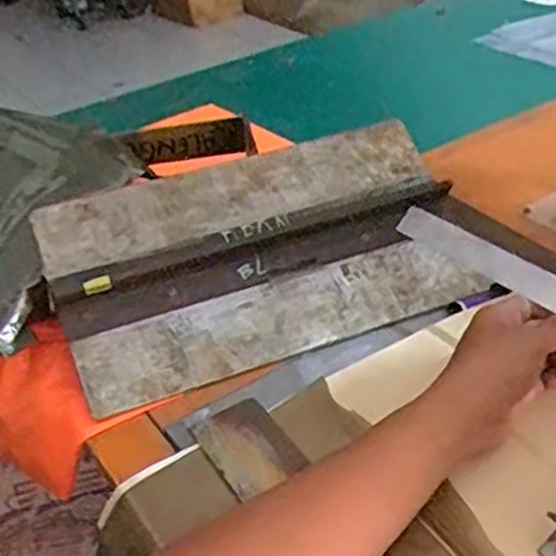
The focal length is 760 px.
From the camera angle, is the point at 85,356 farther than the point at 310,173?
No

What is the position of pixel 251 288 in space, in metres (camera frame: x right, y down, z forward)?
(-0.022, 0.009, 0.655)

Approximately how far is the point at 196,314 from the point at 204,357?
39 millimetres

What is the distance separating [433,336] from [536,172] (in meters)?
0.43

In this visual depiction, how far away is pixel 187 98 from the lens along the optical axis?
126.3 centimetres

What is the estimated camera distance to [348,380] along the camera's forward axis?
612 mm

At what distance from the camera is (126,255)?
26.07 inches

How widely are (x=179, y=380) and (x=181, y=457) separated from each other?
0.260ft

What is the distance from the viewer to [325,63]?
1.37m

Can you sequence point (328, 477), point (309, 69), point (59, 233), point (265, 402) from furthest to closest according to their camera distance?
point (309, 69)
point (59, 233)
point (265, 402)
point (328, 477)

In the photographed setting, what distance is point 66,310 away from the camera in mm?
637

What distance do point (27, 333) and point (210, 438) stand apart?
0.20 meters

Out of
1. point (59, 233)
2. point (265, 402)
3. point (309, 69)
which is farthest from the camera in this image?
point (309, 69)

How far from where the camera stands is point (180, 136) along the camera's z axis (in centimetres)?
83.1

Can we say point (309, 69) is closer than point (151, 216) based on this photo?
No

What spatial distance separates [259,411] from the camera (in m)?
0.57

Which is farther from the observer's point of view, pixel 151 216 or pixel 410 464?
pixel 151 216

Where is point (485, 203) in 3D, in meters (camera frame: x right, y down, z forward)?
(0.220, -0.079, 0.804)

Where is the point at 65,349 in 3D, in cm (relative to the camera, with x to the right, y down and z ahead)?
(-17.8, 6.1, 64.4)

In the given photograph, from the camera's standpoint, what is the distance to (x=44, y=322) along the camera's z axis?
64.8cm

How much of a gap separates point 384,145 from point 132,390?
1.089ft

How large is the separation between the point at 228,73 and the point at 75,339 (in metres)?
0.79

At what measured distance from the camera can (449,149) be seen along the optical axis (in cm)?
95.2
